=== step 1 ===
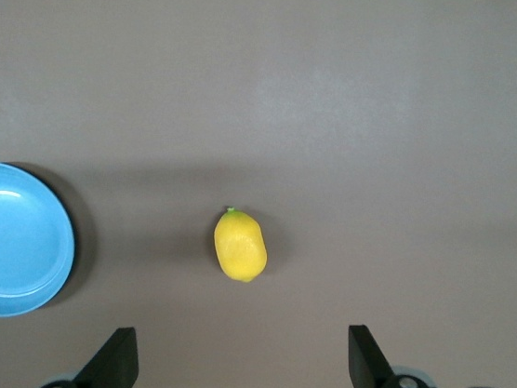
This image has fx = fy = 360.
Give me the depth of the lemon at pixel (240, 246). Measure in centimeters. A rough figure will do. ~42 cm
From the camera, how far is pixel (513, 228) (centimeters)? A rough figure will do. ~47 cm
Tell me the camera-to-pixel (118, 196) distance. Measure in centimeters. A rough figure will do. ~47 cm
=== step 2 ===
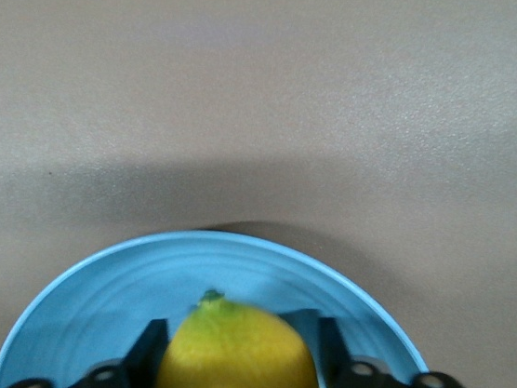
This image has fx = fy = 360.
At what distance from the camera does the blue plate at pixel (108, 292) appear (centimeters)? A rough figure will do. ~17 cm
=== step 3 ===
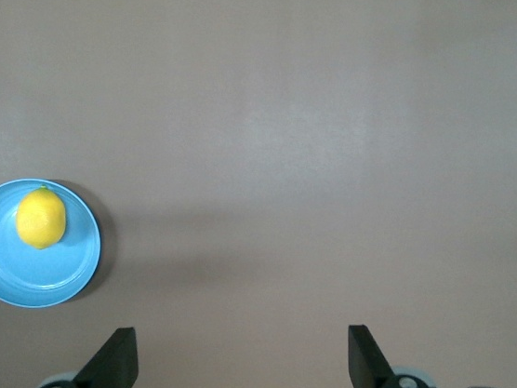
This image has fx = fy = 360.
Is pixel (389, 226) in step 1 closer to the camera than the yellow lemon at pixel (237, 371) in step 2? no
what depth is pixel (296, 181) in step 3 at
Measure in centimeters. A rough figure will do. ~58 cm
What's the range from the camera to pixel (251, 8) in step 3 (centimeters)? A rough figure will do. ~57 cm
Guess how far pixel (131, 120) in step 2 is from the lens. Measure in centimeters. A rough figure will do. ~17 cm
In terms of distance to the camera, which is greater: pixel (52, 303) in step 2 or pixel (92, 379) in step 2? pixel (52, 303) in step 2
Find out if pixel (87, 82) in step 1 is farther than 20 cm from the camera yes
